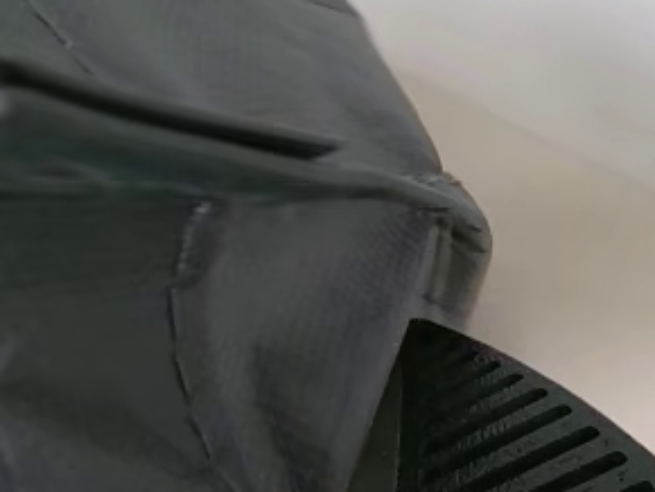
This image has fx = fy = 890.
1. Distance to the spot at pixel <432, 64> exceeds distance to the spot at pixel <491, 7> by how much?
about 3.1 in
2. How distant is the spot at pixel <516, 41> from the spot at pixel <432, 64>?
about 3.1 in
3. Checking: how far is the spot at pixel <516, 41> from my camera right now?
about 16.9 in
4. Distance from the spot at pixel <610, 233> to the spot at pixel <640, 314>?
about 1.9 in
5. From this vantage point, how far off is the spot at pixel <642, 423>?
about 15.4 in
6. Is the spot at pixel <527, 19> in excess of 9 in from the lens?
yes
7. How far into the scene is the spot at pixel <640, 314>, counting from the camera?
about 16.4 in
